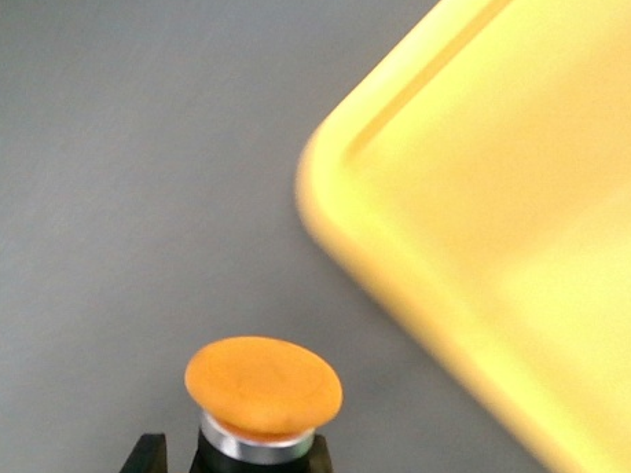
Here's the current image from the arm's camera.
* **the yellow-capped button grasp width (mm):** 39
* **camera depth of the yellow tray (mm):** 251
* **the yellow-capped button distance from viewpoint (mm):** 127
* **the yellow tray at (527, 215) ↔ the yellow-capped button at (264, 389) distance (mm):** 186
